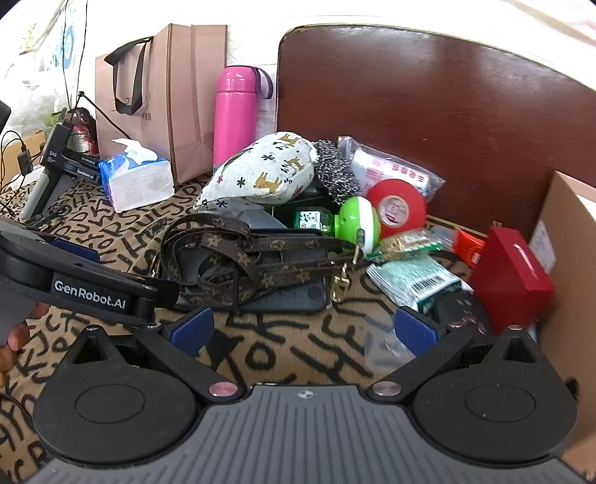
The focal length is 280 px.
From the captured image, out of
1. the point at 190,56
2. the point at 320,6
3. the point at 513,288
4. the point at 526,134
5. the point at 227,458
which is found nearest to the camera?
the point at 227,458

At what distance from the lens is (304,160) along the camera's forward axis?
0.265 metres

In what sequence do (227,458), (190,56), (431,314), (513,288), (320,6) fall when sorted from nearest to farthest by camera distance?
(227,458)
(513,288)
(431,314)
(320,6)
(190,56)

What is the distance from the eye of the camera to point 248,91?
0.342 m

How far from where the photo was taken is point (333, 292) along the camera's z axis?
222 millimetres

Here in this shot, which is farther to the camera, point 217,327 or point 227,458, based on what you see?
point 217,327

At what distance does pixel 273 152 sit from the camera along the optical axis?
251 mm

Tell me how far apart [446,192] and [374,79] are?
16.0 cm

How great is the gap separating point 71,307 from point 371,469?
0.384 ft

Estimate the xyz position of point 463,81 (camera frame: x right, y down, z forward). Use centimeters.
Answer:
(17.2, -17.5, 23.0)

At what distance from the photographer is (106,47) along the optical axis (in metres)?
0.488

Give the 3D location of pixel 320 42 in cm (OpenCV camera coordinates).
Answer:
(1.8, -25.5, 28.8)

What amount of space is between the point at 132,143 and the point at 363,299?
0.402m

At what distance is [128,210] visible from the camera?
1.103 feet

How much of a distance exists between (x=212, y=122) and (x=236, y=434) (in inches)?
17.66

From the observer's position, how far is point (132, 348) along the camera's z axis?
0.233ft

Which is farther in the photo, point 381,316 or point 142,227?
point 142,227

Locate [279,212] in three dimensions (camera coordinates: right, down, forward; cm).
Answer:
(-2.7, -2.9, 27.4)

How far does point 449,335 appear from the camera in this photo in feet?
0.263

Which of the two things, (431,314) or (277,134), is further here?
(277,134)

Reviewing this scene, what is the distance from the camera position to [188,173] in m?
0.401

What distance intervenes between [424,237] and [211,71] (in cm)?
39.0

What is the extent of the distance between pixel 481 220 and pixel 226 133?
0.358m
